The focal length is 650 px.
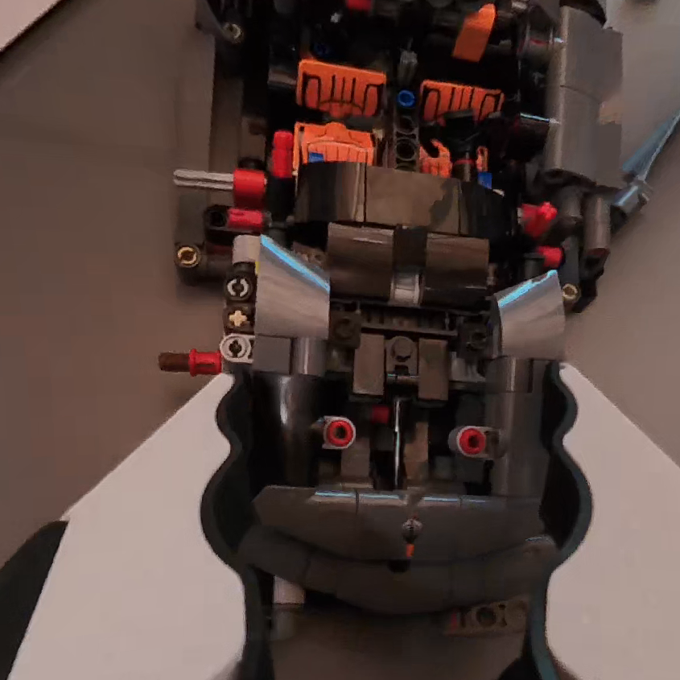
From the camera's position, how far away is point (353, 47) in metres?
0.184

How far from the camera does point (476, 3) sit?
6.69 inches

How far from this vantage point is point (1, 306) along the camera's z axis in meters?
0.190

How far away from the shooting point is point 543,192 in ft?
0.566

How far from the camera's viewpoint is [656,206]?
227mm

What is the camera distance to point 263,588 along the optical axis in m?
0.159

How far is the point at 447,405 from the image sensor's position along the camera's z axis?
0.158 meters

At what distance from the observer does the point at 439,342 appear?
154 millimetres

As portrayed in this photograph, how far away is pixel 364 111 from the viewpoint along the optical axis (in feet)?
0.596
